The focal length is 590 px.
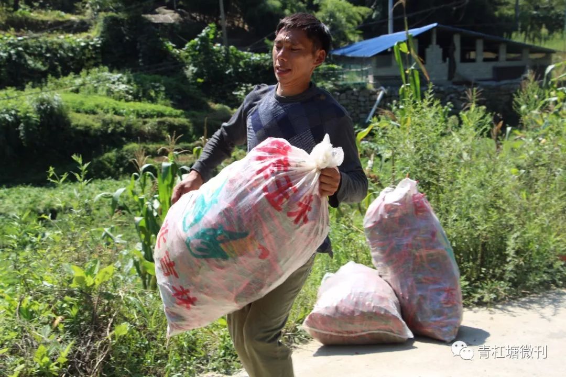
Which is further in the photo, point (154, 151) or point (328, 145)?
point (154, 151)

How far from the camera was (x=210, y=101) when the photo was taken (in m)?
17.5

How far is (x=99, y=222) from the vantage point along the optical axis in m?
8.14

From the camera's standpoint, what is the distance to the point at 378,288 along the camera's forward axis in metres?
3.10

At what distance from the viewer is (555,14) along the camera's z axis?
2995 centimetres

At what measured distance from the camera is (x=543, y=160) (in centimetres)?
441

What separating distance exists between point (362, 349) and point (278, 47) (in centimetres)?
163

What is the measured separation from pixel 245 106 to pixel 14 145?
1149 cm

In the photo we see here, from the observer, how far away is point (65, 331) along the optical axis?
256cm

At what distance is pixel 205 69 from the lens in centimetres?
1816

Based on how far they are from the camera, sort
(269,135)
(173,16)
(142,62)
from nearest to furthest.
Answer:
(269,135), (142,62), (173,16)

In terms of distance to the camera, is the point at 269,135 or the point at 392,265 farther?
the point at 392,265

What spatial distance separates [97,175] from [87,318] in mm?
9937

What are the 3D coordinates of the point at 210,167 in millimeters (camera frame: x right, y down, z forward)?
(-312, -89, 2545)

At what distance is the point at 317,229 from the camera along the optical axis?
1.93 m

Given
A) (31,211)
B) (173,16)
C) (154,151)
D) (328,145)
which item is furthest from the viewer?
(173,16)

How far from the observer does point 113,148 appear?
12.9m

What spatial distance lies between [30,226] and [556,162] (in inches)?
146

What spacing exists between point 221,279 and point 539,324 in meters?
2.19

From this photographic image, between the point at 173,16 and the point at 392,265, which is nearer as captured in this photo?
the point at 392,265

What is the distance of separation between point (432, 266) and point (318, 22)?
151cm

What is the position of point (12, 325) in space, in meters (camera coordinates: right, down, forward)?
(-1.14, 0.58, 2.50)

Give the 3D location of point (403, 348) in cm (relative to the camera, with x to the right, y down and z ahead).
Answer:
(61, 81, 299)
